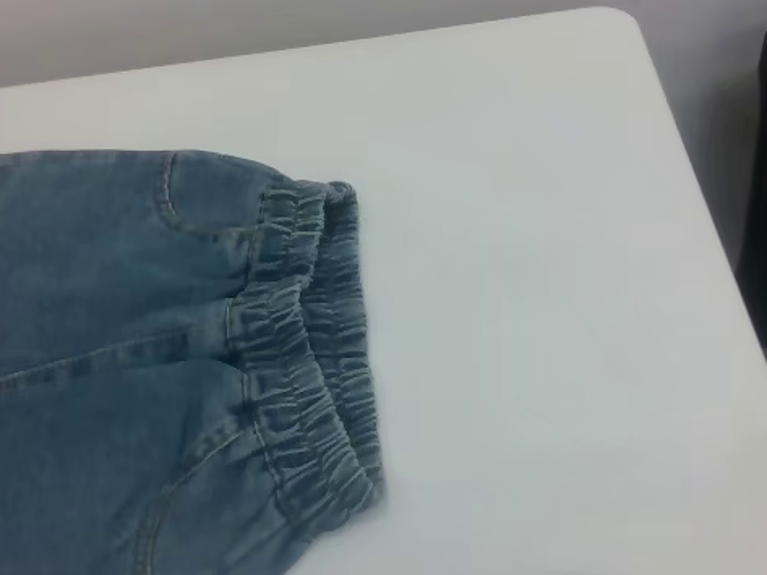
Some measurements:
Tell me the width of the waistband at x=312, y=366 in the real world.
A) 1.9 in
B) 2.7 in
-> B
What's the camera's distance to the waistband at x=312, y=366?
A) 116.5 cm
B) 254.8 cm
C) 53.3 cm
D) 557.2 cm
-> C
